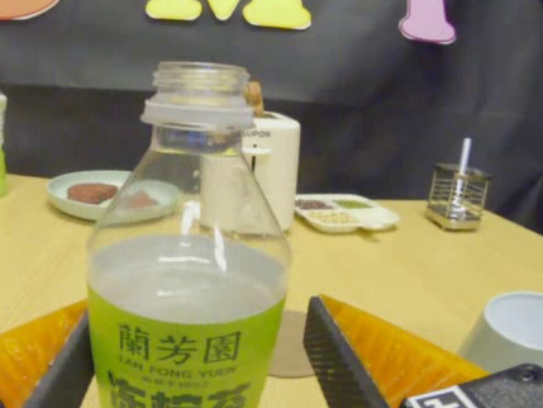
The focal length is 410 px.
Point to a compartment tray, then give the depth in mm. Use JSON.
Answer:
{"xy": [346, 213], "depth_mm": 625}

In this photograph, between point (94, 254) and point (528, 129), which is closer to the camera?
point (94, 254)

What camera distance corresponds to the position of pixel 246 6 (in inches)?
29.04

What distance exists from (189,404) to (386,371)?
6.0cm

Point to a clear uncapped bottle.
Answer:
(187, 314)

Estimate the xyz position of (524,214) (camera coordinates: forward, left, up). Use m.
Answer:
(0.961, -0.698, -0.064)

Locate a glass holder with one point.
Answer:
(457, 197)

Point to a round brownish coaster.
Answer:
(294, 349)

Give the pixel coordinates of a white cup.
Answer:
(529, 335)

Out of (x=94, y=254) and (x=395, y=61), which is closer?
(x=94, y=254)

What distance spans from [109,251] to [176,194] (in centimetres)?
2.8

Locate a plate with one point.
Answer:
(105,194)

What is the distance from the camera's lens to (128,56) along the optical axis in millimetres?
718

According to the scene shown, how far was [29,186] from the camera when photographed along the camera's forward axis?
2.091 feet

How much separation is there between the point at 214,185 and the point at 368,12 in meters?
0.83

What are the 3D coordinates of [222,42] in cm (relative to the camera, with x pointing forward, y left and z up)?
(74.7, 9.2, 36.5)

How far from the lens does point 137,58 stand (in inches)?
28.47

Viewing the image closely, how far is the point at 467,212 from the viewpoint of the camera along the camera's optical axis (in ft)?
2.00

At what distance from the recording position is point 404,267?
1.538 feet

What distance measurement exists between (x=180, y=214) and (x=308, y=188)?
2.485 ft

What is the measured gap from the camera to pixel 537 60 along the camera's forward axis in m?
0.85

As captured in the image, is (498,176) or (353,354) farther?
(498,176)

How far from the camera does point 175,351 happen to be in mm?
106
